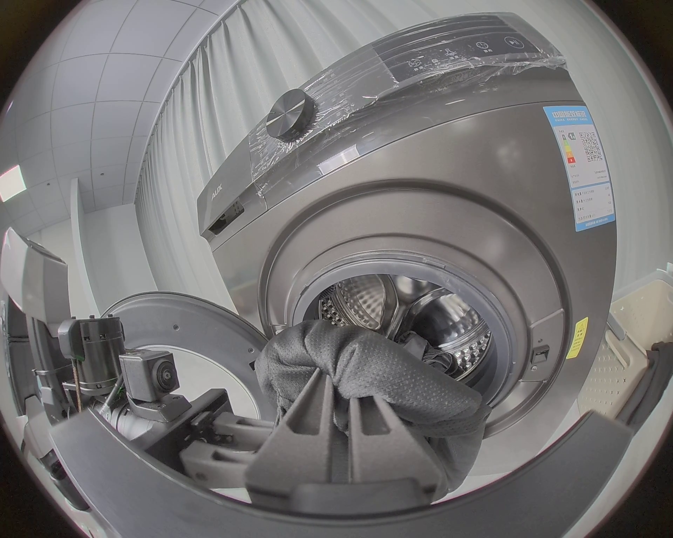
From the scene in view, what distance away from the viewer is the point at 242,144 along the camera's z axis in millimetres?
213

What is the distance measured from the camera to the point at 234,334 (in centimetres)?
26.2

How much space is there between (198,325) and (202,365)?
0.07m

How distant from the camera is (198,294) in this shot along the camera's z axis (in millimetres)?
1521

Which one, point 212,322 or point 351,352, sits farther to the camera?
point 212,322

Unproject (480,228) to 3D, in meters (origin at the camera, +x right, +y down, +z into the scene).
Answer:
(0.124, -0.034, 0.130)

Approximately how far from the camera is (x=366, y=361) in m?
0.06

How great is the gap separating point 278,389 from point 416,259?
153 mm

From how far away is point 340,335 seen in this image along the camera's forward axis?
7.9cm

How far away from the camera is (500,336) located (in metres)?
0.14

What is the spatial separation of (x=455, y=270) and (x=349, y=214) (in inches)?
4.59

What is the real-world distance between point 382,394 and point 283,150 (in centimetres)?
22.4

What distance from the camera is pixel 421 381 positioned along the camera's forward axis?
60 millimetres

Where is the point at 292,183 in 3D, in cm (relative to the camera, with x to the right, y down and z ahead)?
(-4.9, -9.5, 18.9)

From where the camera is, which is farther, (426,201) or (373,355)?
(426,201)

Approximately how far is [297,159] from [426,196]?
13.4 cm

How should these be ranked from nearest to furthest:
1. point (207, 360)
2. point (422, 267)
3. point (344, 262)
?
1. point (422, 267)
2. point (344, 262)
3. point (207, 360)

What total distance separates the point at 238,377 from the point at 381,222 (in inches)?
12.90

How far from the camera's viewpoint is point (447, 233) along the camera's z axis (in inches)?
5.79

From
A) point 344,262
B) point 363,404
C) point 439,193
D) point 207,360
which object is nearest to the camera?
point 363,404

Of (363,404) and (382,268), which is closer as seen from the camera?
(363,404)

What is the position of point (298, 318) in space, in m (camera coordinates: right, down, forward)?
(-0.058, 0.076, 0.267)

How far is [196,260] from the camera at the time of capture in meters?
1.38
